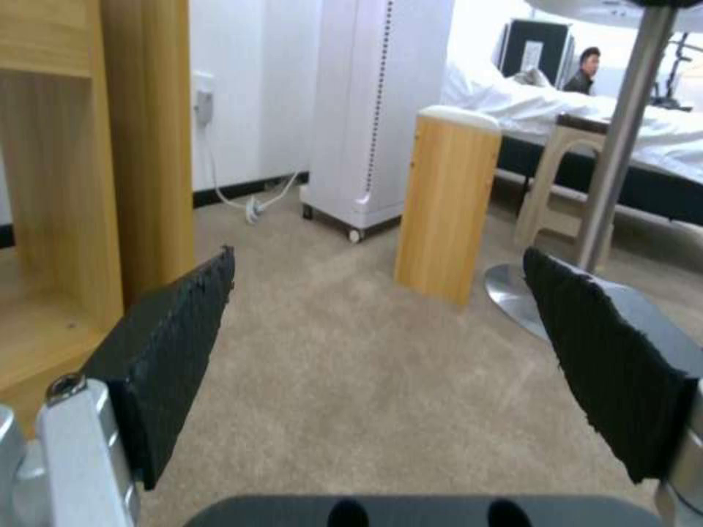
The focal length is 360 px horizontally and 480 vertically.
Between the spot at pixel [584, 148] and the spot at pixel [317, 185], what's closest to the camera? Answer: spot at pixel [317, 185]
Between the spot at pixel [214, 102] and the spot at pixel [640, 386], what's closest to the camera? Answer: spot at pixel [640, 386]
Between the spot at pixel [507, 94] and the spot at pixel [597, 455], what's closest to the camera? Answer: spot at pixel [597, 455]
